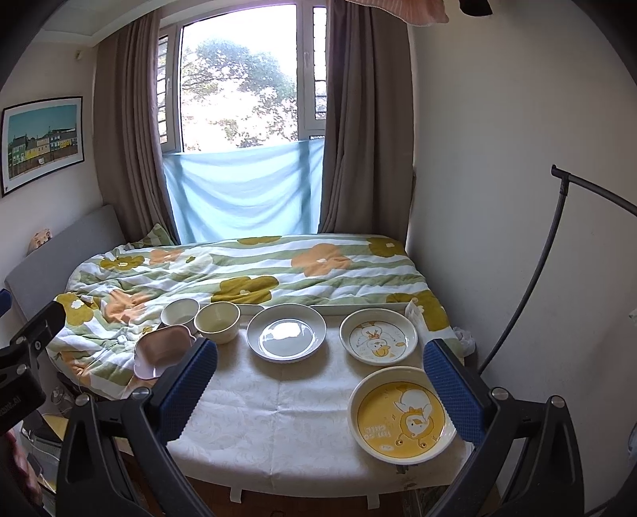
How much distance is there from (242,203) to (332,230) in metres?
0.668

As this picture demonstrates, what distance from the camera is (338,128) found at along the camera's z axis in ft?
4.176

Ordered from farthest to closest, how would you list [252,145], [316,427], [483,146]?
[252,145] → [483,146] → [316,427]

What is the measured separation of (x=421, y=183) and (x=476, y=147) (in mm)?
542

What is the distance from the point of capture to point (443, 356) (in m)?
0.094

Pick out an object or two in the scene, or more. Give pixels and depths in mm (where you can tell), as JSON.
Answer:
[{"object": "bright window", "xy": [238, 80]}, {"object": "white floral tablecloth", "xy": [278, 417], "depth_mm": 373}, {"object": "duck drawing", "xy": [378, 337], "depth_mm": 544}, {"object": "plain white plate", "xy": [286, 333], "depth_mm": 561}, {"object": "pale blue cloth", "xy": [243, 195], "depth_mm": 1598}, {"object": "green-striped flowered duvet", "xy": [247, 271], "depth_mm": 1164}]

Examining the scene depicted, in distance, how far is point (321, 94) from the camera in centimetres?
132.1

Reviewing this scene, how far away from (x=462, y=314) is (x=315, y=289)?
658 millimetres

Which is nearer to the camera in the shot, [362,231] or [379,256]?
[379,256]

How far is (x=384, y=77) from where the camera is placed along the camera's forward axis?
42.87 inches

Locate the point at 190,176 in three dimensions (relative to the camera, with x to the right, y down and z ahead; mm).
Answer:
(-932, -682, 1489)

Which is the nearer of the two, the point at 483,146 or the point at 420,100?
the point at 483,146

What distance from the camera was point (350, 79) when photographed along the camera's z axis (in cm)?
108.7

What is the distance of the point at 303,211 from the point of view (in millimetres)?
1696

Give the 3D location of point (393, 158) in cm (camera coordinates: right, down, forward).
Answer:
(44.3, -68.7, 132.1)

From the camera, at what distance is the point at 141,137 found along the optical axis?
1.142 metres

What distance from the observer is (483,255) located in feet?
2.544

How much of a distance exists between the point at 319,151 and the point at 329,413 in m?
1.533
